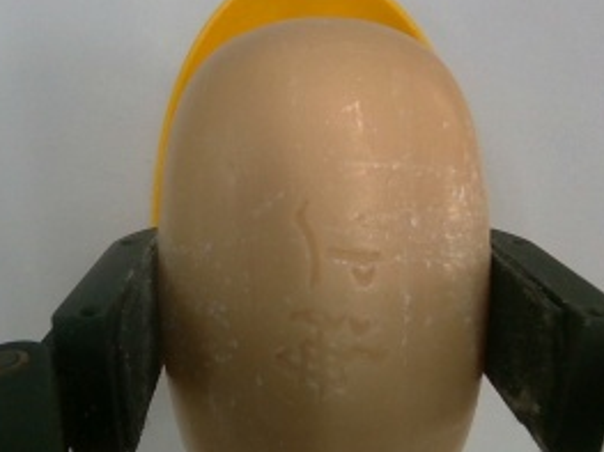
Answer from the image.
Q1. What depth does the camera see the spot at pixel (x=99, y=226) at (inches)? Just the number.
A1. 6.3

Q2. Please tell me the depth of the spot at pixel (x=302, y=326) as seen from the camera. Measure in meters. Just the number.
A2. 0.067

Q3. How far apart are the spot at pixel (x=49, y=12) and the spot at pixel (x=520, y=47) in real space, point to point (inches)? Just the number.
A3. 6.3

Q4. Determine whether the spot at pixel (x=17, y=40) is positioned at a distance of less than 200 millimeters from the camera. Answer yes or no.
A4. yes

